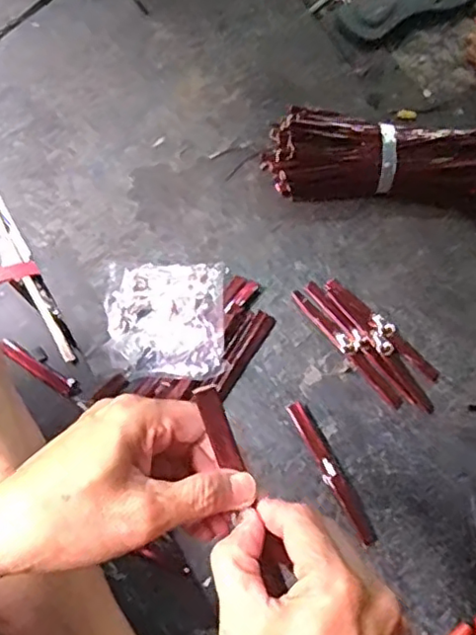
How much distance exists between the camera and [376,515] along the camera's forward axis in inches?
21.26

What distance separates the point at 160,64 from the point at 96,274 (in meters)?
0.271

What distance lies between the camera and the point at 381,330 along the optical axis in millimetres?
601

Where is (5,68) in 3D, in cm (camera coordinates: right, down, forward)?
(-27.4, -29.3, 74.0)

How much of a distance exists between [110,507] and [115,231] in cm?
41.5

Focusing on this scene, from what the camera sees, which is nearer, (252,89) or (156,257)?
(156,257)

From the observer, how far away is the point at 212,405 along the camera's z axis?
1.058 ft

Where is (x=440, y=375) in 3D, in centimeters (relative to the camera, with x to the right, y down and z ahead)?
(19.3, 5.6, 59.0)

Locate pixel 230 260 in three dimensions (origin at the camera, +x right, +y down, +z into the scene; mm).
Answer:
(-8, -59, 644)

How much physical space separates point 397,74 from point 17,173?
0.468 metres

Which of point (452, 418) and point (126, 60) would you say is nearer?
point (452, 418)

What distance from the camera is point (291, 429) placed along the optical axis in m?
0.570

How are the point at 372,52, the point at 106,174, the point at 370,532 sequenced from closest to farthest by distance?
the point at 370,532 → the point at 106,174 → the point at 372,52

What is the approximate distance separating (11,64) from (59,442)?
1.930 ft

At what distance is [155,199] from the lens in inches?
26.62

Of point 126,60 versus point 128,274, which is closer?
point 128,274

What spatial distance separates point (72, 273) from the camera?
642mm

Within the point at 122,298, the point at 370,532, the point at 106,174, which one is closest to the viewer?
the point at 370,532

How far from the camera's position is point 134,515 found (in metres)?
0.290

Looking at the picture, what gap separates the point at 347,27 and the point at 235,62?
0.172m

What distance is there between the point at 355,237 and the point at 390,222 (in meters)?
0.043

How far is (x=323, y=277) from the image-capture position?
62.8cm

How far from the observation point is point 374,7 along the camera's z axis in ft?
2.698
